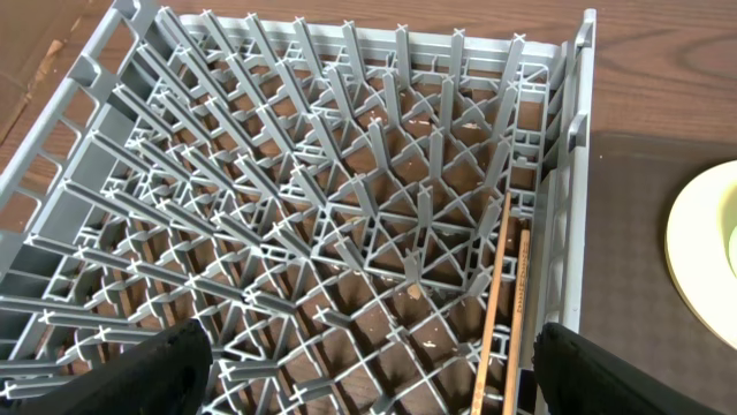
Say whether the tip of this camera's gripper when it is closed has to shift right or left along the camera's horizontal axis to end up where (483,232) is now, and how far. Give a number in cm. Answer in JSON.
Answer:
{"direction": "right", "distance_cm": 9.9}

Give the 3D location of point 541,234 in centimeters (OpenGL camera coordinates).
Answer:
(14.3, -2.2, -31.3)

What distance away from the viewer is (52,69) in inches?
21.11

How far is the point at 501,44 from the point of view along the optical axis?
1.344ft

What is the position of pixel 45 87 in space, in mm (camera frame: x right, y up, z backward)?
(-462, 171, -524)

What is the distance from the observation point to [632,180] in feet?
1.18

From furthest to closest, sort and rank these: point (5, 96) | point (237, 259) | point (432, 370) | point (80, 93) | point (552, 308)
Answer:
point (5, 96) → point (80, 93) → point (237, 259) → point (432, 370) → point (552, 308)

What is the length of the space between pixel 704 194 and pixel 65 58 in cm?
80.4

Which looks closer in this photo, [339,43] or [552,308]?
[552,308]

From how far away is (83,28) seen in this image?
0.56 m

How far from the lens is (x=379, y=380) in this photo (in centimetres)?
32.3

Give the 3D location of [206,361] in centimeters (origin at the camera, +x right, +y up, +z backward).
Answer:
(-4.4, -4.1, -9.8)

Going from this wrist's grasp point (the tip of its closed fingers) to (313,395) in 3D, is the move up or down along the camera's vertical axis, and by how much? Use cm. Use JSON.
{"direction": "down", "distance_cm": 12.2}

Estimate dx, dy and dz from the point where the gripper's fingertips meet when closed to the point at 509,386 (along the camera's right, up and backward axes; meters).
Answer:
(0.109, -0.106, -0.196)

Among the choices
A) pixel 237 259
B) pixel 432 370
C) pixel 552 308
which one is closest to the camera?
pixel 552 308

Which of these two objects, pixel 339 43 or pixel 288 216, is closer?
pixel 288 216

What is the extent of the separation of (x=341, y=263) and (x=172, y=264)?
17.9 centimetres

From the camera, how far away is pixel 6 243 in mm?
345

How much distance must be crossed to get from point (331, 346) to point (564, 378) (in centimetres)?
28.2

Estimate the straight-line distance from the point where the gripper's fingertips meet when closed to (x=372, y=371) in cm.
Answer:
25.3

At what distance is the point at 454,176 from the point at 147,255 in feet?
1.09

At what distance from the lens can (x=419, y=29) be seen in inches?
18.52

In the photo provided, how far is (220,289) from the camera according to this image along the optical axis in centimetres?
33.3

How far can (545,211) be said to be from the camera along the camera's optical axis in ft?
1.04

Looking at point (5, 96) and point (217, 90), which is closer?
point (217, 90)

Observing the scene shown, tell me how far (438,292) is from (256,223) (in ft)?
0.64

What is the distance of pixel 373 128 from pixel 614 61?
1.001 ft
